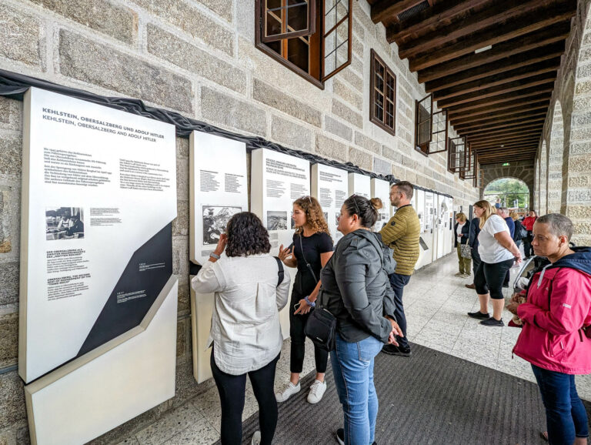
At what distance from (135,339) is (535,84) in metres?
8.15

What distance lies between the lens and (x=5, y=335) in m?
1.17

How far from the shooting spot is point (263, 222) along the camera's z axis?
2.15 m

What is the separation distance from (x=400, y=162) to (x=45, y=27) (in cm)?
497

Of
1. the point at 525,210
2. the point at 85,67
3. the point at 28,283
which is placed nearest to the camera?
the point at 28,283

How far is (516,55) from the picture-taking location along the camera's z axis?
16.4 feet

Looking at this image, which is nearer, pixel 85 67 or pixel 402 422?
pixel 85 67

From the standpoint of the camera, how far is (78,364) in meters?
1.27

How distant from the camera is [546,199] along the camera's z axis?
5.98 m

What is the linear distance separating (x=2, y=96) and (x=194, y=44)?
3.67 ft

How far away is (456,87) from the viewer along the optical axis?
6145mm

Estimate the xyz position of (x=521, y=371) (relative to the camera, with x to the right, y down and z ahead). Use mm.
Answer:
(1867, 1231, 2109)

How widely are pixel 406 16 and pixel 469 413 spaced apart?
5.26m

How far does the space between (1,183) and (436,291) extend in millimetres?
5058

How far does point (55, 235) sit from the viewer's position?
3.93ft

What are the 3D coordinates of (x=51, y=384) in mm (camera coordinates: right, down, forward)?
(-1120, 743, 1170)

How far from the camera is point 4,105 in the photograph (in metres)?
1.15

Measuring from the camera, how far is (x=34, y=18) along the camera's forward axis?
1.21 m

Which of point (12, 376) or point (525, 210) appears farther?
point (525, 210)

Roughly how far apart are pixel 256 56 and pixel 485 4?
13.3 ft

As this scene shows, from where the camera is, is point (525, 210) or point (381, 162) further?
point (525, 210)

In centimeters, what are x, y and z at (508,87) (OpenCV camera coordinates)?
(488, -310, 585)

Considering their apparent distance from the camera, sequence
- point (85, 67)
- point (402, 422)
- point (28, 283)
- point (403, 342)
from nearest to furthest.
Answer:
point (28, 283)
point (85, 67)
point (402, 422)
point (403, 342)
